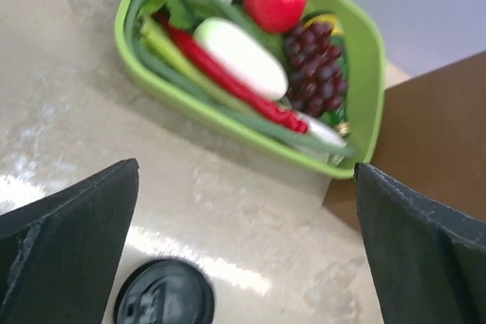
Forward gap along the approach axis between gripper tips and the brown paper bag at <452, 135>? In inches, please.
Roughly 6.1in ahead of the tips.
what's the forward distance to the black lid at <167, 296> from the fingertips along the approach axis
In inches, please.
Roughly 0.8in.
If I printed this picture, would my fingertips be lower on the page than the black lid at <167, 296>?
No.
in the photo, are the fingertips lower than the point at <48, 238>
No.
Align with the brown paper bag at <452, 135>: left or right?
right
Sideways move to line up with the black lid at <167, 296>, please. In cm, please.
About 8.6cm to the left, I think.
